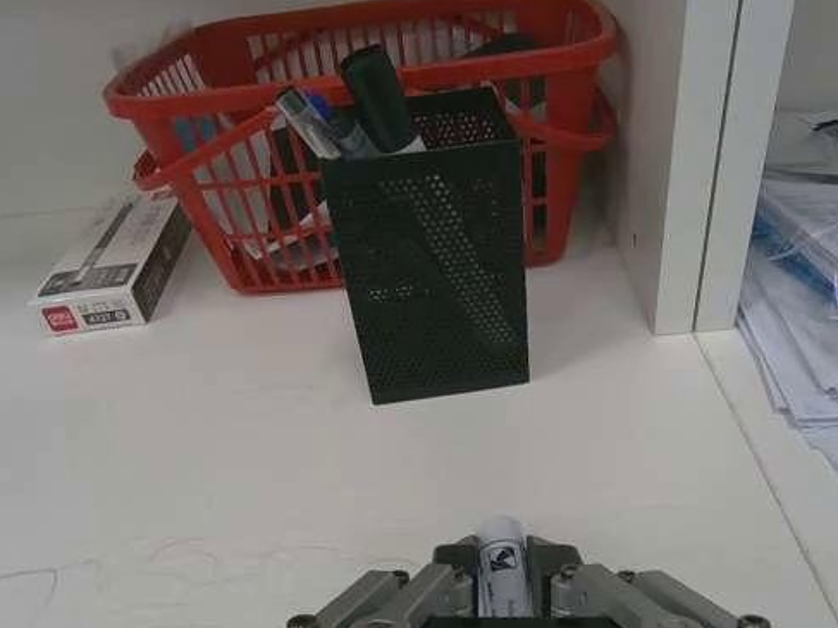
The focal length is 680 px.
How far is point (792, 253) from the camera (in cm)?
30.9
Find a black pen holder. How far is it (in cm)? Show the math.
Location: (431, 246)
Edge pixels: (340, 261), (522, 232)
Size in pixels = √((522 - 340)² + (261 - 232)²) = 184 px
Physical size ≈ 7.0 cm
Distance from the camera = focal length · physical size / size in pixels = 680 · 7.0 / 184 = 25.9 cm
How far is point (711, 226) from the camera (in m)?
0.286
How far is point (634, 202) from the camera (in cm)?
33.6
